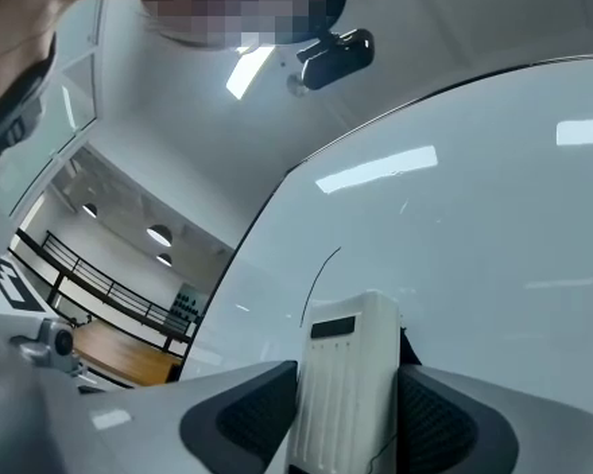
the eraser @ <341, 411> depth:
2.5 inches
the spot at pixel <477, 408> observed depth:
1.2 inches
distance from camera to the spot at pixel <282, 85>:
65.0 inches
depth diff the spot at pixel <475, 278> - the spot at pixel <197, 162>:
-93.2 inches
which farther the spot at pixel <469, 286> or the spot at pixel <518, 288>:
The spot at pixel <469, 286>
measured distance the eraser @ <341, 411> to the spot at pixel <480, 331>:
3.2 inches
